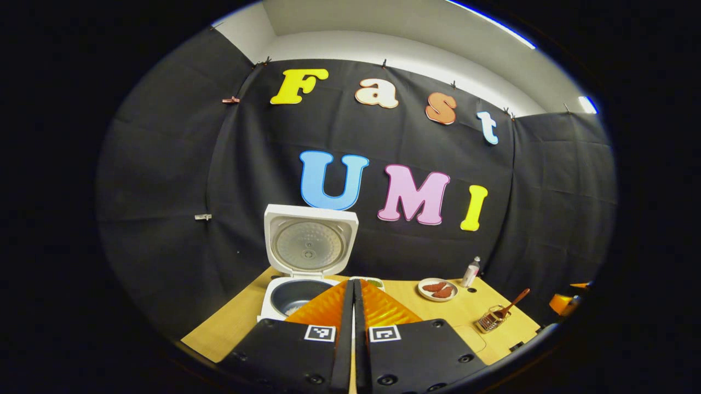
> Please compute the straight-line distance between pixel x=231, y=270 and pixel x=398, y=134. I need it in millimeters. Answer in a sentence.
Going straight from pixel x=231, y=270 to pixel x=398, y=134 covers 1266mm.
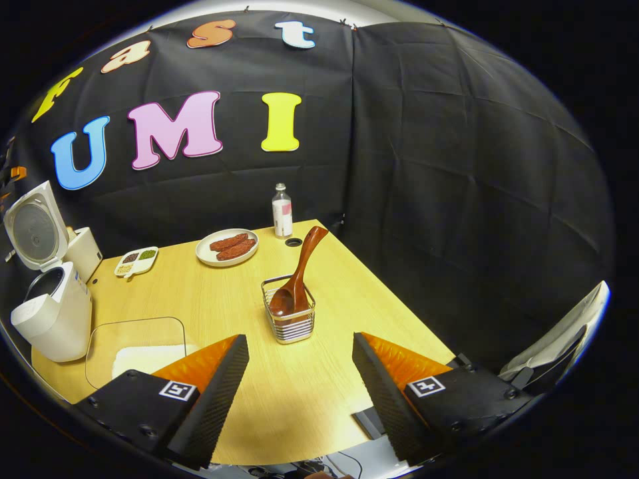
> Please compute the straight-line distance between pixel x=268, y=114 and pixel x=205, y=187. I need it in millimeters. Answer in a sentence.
Going straight from pixel x=268, y=114 to pixel x=205, y=187 covers 416mm.
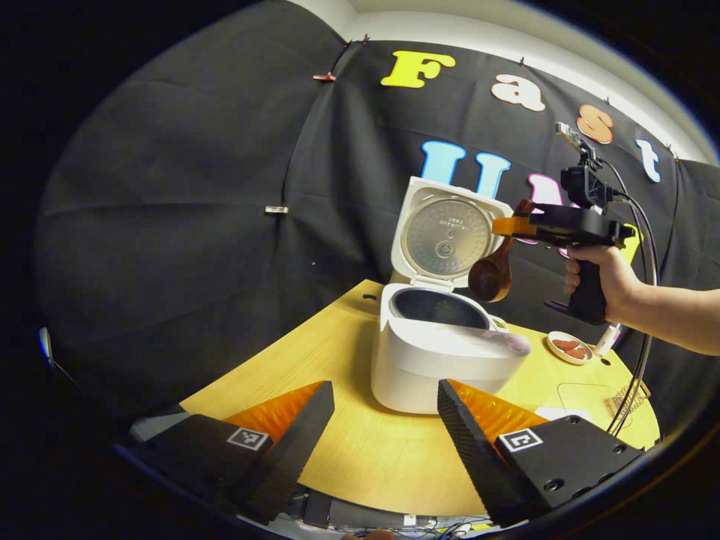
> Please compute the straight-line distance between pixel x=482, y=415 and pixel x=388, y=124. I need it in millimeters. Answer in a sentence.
Going straight from pixel x=482, y=415 to pixel x=388, y=124 covers 1038mm.
